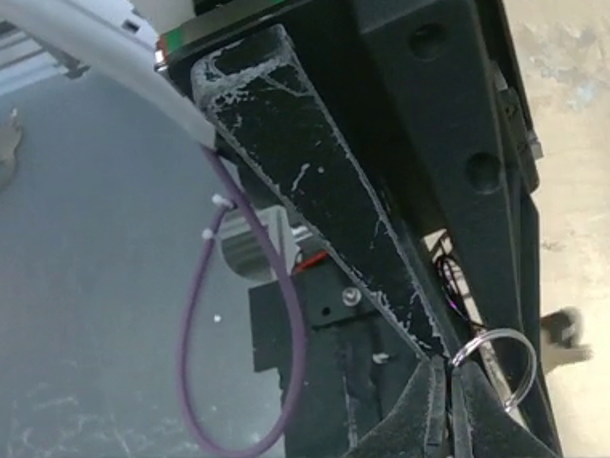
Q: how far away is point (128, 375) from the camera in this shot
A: 21.9 inches.
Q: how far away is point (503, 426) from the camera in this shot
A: 3.7 inches.
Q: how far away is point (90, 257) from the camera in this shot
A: 24.8 inches.
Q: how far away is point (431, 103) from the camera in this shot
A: 5.5 inches.
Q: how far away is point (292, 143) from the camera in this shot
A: 5.7 inches.
